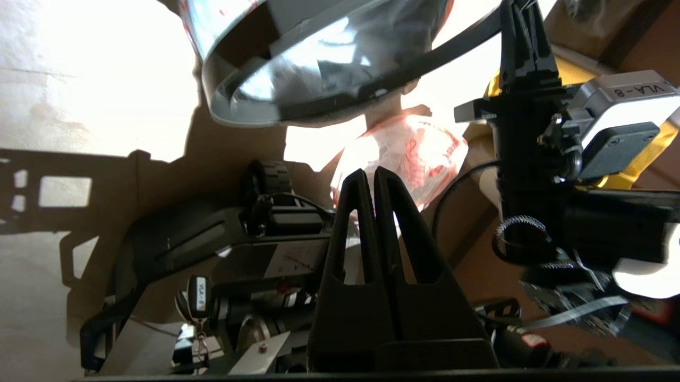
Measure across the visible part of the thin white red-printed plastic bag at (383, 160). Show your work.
True size ≈ 26.7 cm
Endpoints: (340, 158), (462, 165)
Size in the image = √((462 - 340)² + (165 - 158)²) = 122 px
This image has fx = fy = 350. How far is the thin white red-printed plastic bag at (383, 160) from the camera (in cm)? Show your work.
Distance = focal length · true size / size in the image = 350 · 26.7 / 122 = 76.6 cm
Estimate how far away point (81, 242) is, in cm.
68.0
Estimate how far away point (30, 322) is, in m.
0.750
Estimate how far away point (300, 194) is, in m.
0.820
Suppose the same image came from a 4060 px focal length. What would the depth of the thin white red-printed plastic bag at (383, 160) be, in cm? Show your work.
Distance = focal length · true size / size in the image = 4060 · 26.7 / 122 = 888.5 cm
